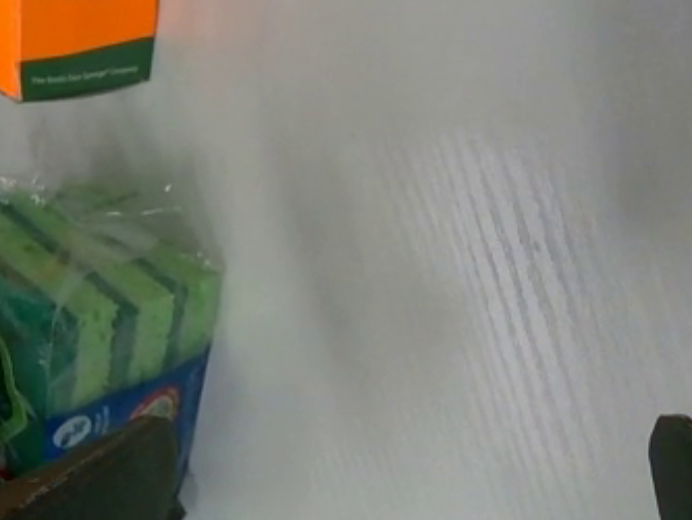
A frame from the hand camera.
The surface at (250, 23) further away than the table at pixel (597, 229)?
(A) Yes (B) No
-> A
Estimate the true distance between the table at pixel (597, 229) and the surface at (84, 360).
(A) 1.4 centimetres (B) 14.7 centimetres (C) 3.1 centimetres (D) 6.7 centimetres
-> B
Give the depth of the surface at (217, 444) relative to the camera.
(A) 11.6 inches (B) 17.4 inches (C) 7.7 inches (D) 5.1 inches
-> A
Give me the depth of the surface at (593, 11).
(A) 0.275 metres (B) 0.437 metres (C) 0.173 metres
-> C
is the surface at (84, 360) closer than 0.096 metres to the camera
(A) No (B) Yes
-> A
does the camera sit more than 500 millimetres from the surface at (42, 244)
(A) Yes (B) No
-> B
